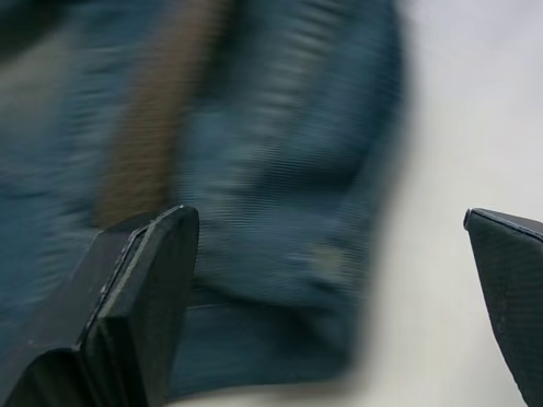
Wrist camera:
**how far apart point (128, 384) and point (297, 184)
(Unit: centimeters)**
Somewhere around 10.5 cm.

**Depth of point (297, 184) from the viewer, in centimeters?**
It's roughly 15.9 cm from the lens.

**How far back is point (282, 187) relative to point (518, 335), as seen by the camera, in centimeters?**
8.2 cm farther.

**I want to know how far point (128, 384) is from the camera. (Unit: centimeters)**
Looks like 6.5 cm.

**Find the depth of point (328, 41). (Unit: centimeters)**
Around 17.9 cm.

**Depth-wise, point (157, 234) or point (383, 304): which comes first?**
Point (157, 234) is nearer the lens.

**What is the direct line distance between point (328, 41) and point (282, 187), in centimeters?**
About 6.8 cm apart.

